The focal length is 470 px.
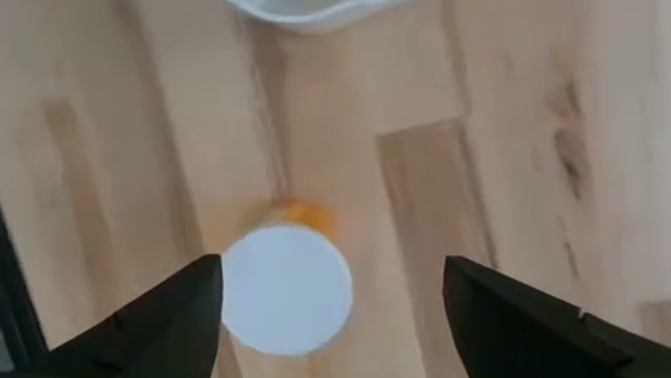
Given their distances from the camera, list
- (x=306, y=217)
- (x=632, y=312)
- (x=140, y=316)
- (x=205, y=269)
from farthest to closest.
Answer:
(x=632, y=312)
(x=306, y=217)
(x=205, y=269)
(x=140, y=316)

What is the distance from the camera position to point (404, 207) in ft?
0.697

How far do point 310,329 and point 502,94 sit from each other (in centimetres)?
13.0

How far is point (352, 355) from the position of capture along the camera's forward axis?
0.222 meters

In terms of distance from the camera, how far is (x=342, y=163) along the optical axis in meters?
0.210

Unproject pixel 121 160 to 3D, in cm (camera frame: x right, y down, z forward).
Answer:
(-9.9, -1.3, 20.9)

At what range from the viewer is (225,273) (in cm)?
14.5

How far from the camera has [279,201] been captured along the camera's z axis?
0.212 metres

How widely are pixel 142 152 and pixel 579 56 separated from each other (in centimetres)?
19.5

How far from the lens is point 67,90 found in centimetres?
20.5

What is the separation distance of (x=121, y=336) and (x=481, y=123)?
0.178 meters

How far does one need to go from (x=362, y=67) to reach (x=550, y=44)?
78 millimetres

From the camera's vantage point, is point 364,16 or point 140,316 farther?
point 364,16

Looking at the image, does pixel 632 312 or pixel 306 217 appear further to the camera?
pixel 632 312

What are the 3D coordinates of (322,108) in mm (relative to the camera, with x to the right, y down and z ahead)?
(-6, -35, 207)

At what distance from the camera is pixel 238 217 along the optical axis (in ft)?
0.698

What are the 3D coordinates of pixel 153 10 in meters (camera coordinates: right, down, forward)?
(-0.081, -0.079, 0.200)

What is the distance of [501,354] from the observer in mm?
83

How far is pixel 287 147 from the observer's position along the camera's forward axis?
0.685ft

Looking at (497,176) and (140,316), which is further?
(497,176)

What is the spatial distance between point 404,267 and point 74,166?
0.161 m

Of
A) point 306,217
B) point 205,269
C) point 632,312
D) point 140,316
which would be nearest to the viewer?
point 140,316

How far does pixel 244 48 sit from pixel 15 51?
0.353ft
